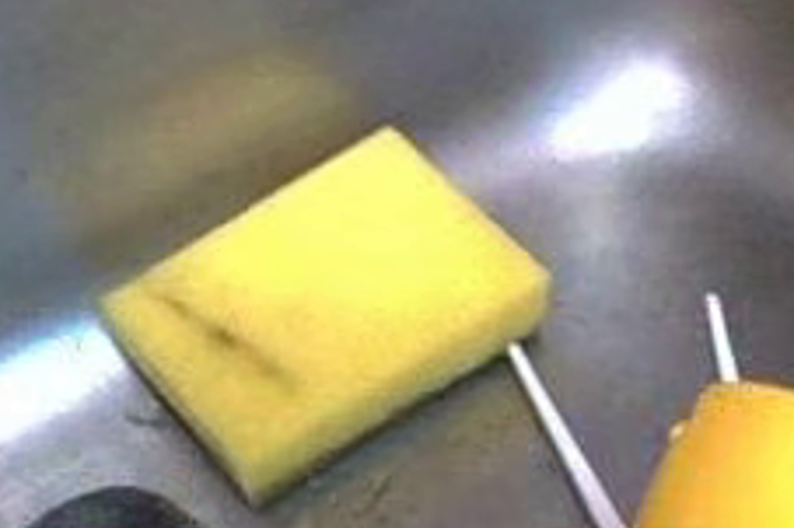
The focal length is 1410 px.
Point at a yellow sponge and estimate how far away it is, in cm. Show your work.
Position in the image: (365, 284)
Opposite edges: (175, 405), (479, 213)
Size in the image = sqrt((479 - 175)^2 + (405 - 213)^2) = 360 px
Actual size: about 9.1 cm
Depth = focal length * actual size / size in the image = 1410 * 9.1 / 360 = 35.6 cm
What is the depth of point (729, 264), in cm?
37.7
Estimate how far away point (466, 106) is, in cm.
38.2
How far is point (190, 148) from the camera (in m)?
0.346
